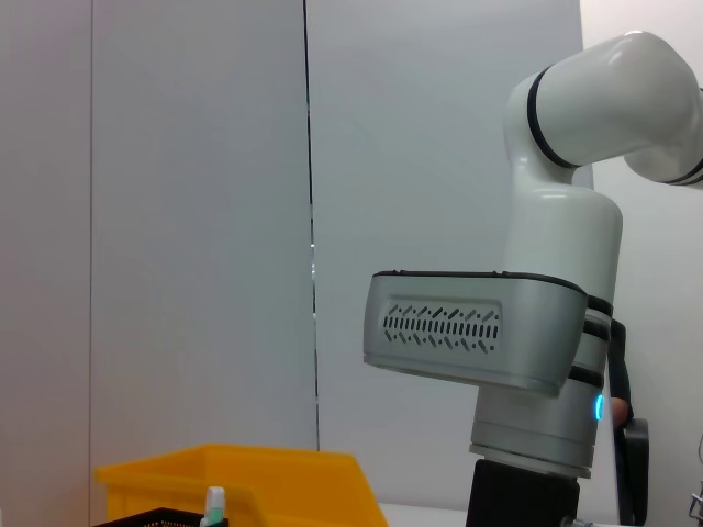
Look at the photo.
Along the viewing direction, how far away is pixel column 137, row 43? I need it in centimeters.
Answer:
The depth is 74.7 cm.
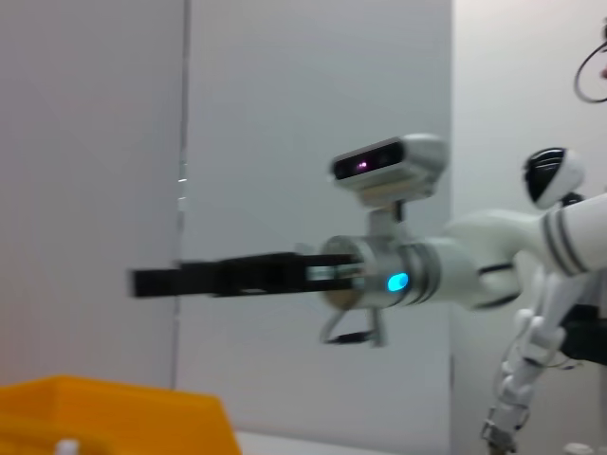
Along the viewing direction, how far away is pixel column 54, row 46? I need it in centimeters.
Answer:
The depth is 64.9 cm.
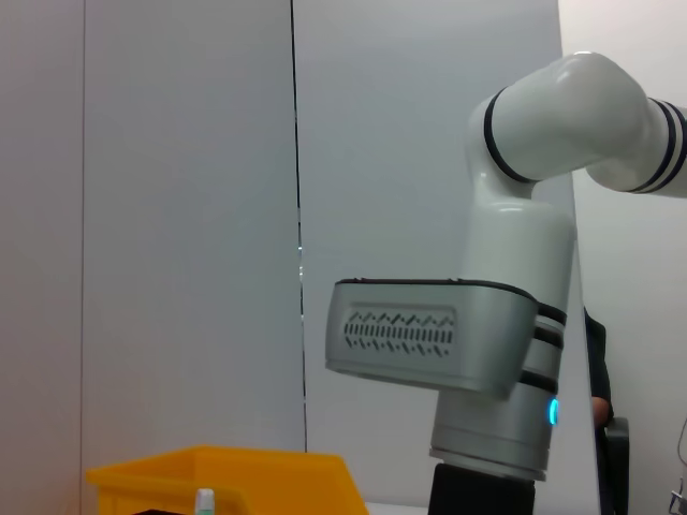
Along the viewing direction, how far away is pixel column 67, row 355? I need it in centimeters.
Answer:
The depth is 63.3 cm.
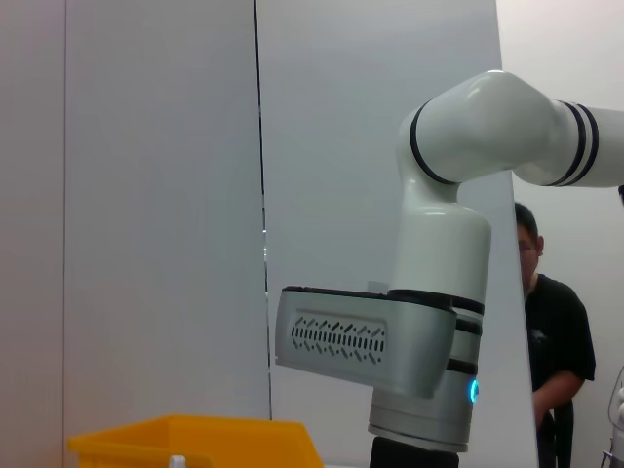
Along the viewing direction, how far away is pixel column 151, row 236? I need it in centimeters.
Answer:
The depth is 77.7 cm.
